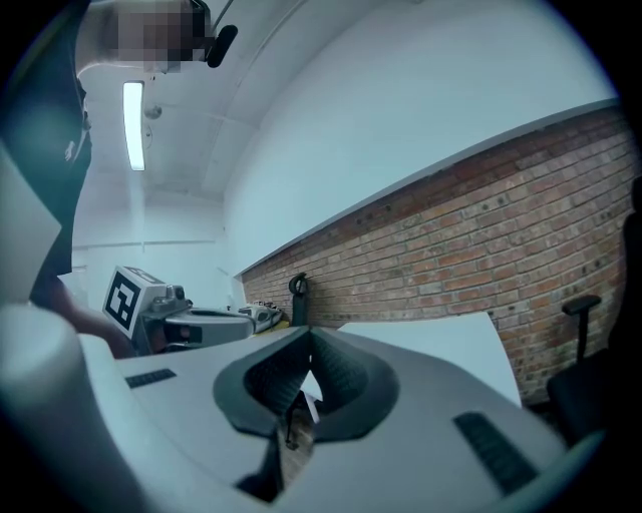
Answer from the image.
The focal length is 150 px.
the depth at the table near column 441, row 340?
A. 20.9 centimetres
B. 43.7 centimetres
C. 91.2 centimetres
B.
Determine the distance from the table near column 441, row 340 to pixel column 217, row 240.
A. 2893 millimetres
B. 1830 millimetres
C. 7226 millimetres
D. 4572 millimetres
A.
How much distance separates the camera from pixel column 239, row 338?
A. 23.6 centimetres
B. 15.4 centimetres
B.
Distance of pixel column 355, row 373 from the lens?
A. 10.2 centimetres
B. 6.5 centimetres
B.
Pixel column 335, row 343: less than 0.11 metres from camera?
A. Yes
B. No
A.
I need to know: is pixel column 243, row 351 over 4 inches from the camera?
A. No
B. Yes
A.
